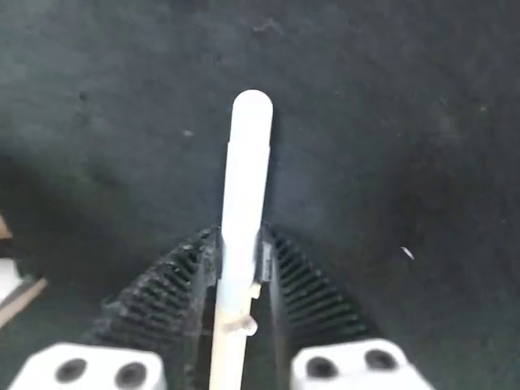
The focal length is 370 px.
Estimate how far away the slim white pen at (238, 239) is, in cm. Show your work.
Physical span ≈ 1.3 cm
Endpoints: (221, 238), (258, 241)
Span in pixels = √((258 − 221)² + (241 − 238)²) = 37 px
Distance from the camera = focal length × physical span ÷ span in pixels = 370 × 1.3 ÷ 37 = 13.0 cm
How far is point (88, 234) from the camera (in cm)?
12.9
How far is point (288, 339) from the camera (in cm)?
8.9
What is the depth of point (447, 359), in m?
0.15
